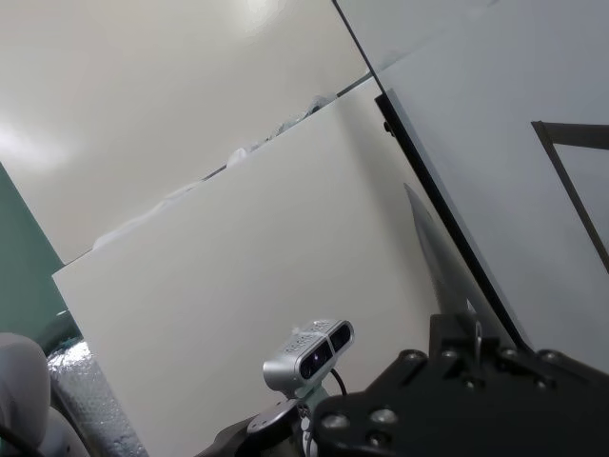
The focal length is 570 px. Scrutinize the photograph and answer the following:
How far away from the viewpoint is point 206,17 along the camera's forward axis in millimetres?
1142

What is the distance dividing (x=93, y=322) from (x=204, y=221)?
0.287 metres

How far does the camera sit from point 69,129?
1191 mm

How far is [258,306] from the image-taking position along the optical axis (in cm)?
106.6

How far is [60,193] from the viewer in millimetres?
1205

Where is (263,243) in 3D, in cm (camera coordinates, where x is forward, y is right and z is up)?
(105.7, -9.2, -1.3)

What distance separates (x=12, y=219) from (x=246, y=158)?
56.0 cm

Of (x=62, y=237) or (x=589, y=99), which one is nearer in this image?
(x=589, y=99)

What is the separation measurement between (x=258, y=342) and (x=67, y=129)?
1.943ft

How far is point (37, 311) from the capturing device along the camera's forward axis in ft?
4.090

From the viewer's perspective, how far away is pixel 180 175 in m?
1.179

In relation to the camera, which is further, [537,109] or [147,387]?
[147,387]

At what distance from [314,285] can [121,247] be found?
1.211 ft

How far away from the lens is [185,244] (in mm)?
1070

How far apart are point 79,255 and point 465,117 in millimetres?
935

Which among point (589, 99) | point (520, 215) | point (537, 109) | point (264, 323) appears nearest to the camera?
point (589, 99)

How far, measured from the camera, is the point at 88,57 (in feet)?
3.844

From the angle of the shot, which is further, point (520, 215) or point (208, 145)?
point (208, 145)

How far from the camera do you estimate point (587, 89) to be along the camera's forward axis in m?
0.298

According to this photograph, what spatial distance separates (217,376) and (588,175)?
2.829ft

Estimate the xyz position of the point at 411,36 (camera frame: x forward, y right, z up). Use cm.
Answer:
(54.9, 9.3, 18.9)

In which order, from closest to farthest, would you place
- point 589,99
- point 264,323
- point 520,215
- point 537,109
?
point 589,99, point 537,109, point 520,215, point 264,323

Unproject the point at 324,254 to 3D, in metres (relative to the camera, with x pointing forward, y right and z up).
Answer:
(1.049, 0.022, -0.034)
